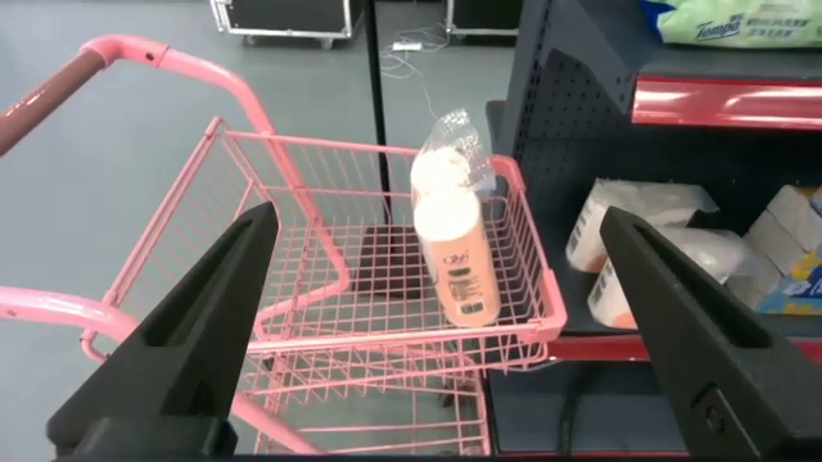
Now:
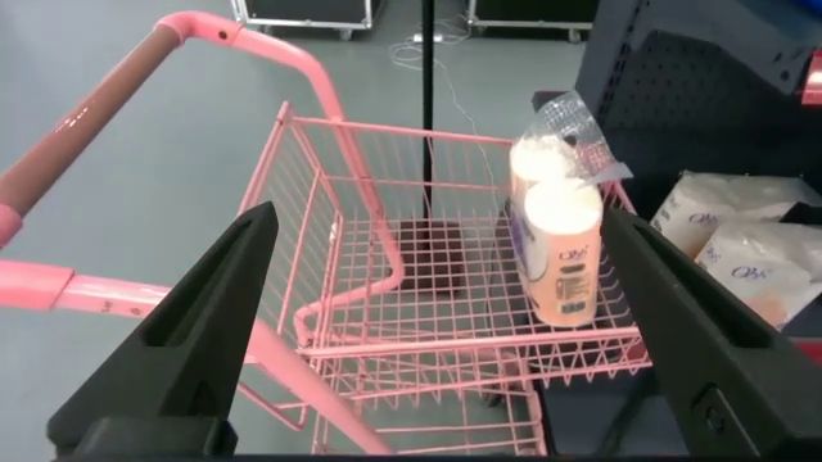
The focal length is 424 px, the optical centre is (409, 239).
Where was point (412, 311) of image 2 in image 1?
[367, 311]
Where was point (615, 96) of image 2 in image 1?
[535, 109]
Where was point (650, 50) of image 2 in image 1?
[561, 65]
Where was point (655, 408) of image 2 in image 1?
[599, 407]
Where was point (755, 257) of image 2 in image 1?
hidden
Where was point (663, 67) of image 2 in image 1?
[575, 81]
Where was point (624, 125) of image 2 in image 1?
[547, 135]
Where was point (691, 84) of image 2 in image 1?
[604, 96]
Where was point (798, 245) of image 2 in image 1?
[689, 249]
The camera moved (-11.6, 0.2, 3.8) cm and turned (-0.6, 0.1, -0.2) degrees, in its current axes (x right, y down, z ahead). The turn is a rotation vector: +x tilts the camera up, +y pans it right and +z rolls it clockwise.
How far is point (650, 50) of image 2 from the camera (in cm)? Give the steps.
Same point in image 1: (561, 65)
Lens distortion: small
Corrected for the turn = (561, 65) rotated by (0.6, -0.1, 0.2) degrees = (561, 60)
Parallax in x = 561 - 650 = -89 px
Pixels from centre = 561 - 409 = 152 px
Depth = (focal length * move right - pixels from centre * move ahead) / parallax = (424 * (-11.6) - 152 * 3.8) / (-89) = (-4918.4 - 577.6) / (-89) = -5496 / (-89) = 61.8 cm
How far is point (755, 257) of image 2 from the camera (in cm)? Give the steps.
Same point in image 1: hidden, so can't triangulate
Depth ≈ 52.9 cm
